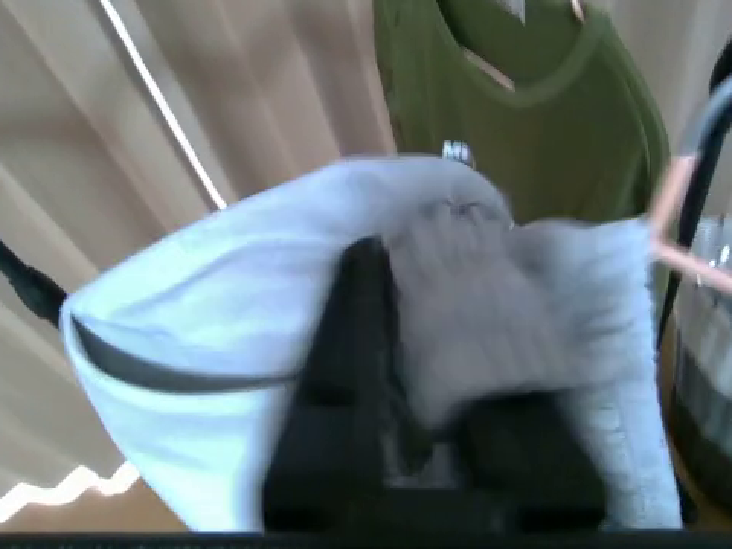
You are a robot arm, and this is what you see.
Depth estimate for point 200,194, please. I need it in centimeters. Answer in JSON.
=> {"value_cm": 73.8}
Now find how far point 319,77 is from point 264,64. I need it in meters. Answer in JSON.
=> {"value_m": 0.079}
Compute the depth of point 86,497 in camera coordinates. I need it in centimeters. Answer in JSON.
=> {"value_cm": 127.3}
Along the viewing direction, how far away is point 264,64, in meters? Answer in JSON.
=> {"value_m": 0.672}
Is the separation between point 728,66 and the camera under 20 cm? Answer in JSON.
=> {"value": false}
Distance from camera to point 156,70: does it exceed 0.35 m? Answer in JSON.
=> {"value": true}
